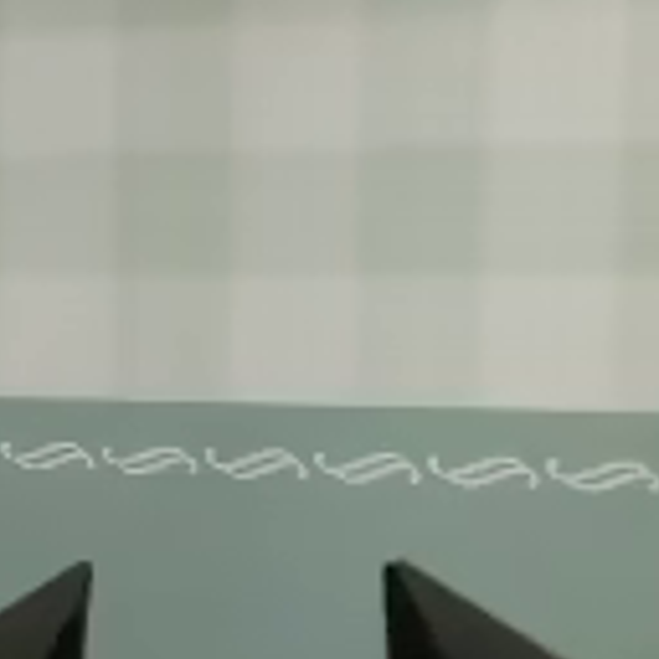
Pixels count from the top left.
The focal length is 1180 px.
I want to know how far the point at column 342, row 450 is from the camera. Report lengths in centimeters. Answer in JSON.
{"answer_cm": 36.3}
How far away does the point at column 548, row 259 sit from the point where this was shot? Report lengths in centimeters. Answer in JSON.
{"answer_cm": 35.8}
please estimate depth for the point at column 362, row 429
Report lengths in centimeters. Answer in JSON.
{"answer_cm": 36.3}
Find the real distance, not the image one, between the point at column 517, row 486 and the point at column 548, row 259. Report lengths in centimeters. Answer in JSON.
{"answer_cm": 6.8}
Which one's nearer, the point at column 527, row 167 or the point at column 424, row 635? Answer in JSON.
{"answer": "point at column 424, row 635"}
